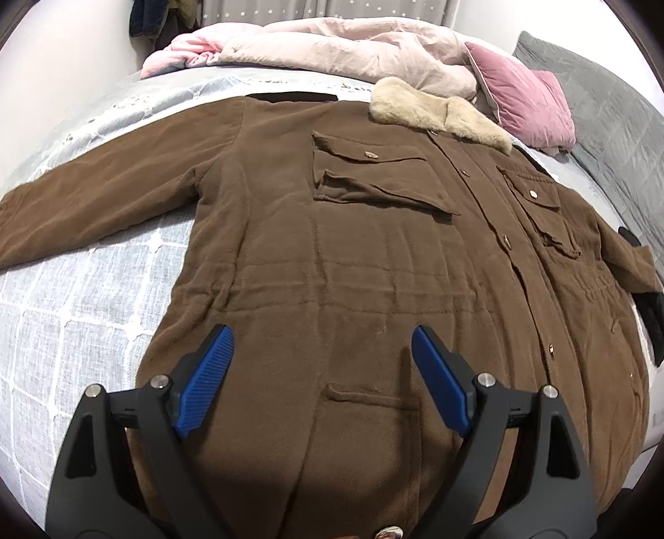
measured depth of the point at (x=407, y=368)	12.2 cm
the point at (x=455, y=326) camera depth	14.0 cm
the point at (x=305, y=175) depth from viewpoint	20.5 cm
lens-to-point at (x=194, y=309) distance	11.8 cm
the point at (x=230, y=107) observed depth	25.4 cm
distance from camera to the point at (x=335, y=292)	14.0 cm
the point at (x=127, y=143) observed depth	20.0 cm
